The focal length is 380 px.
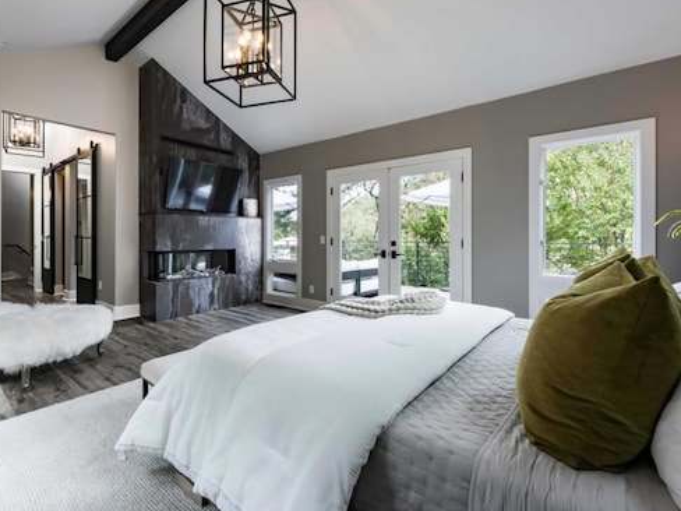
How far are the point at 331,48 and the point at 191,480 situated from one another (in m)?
3.90

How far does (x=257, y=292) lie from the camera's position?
6081mm

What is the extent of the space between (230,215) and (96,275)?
2076 mm

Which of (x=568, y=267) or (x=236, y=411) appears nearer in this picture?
(x=236, y=411)

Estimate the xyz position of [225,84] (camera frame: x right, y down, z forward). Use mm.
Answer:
(-1500, -2210, 4663)

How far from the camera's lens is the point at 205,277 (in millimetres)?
5228

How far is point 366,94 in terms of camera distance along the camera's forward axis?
433 cm

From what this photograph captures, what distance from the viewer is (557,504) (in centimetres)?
89

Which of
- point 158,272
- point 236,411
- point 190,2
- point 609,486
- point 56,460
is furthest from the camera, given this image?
point 158,272

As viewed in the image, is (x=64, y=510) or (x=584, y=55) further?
(x=584, y=55)

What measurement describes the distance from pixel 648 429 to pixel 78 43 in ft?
18.5

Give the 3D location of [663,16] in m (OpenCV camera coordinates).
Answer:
(2.31, -1.74, 2.92)

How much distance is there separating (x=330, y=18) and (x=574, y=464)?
3.83 m

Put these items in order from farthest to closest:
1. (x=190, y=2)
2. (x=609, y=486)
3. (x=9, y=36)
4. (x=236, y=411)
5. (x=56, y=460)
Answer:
(x=190, y=2), (x=9, y=36), (x=56, y=460), (x=236, y=411), (x=609, y=486)

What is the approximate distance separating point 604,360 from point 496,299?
131 inches

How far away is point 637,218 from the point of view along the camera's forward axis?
348 cm

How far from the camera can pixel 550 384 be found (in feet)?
3.26

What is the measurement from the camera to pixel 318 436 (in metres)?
1.09

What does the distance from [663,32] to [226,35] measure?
3.52 metres

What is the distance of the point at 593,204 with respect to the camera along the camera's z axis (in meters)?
3.70

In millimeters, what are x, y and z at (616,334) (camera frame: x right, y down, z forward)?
(611, 174, 928)

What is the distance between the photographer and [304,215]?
5.62 meters
